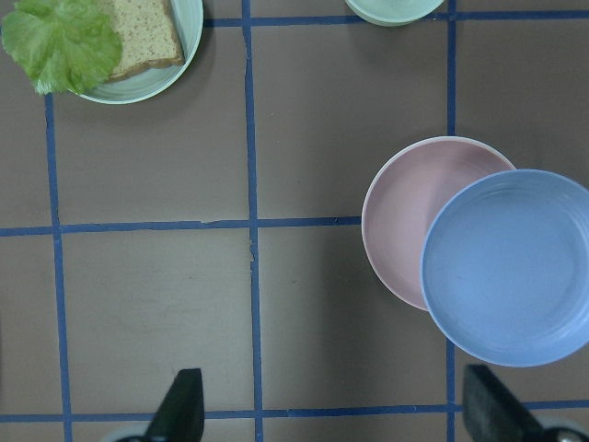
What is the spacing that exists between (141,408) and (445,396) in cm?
38.8

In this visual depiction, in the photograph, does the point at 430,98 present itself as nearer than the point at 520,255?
No

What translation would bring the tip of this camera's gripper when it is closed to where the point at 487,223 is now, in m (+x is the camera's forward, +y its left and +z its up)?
(0.303, -0.194, 0.055)

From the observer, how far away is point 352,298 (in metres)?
0.532

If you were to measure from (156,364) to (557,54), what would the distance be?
0.624 m

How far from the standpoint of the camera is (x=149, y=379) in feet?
1.771

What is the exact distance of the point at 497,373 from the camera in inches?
21.16

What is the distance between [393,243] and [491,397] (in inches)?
15.72

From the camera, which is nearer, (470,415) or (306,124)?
(470,415)

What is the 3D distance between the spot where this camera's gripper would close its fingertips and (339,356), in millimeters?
395

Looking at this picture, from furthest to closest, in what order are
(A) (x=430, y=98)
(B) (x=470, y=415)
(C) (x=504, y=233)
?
1. (A) (x=430, y=98)
2. (C) (x=504, y=233)
3. (B) (x=470, y=415)

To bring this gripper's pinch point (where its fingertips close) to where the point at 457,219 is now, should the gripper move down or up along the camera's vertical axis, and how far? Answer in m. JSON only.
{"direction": "up", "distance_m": 0.059}

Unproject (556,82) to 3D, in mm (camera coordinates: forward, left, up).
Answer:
(514, -312, 167)

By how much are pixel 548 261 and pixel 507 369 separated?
6.38 inches

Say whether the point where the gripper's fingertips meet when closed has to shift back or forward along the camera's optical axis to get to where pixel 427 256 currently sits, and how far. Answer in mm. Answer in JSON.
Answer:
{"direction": "forward", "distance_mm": 296}

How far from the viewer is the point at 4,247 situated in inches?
20.84

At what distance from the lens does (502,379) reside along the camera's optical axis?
1.762ft

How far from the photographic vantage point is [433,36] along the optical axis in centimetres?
51.2

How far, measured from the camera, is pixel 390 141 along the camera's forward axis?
520 millimetres

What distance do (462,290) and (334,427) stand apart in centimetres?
24.2

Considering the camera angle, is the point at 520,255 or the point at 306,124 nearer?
the point at 520,255

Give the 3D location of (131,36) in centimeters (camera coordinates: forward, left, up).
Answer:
(48.7, 19.2, 21.1)

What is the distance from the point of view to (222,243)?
529 mm

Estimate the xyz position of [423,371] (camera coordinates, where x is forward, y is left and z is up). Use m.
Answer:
(0.537, -0.158, -0.191)

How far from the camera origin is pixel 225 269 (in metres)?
0.531

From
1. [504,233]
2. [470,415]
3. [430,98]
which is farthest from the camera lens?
[430,98]

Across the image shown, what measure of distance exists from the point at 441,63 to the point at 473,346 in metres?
0.329
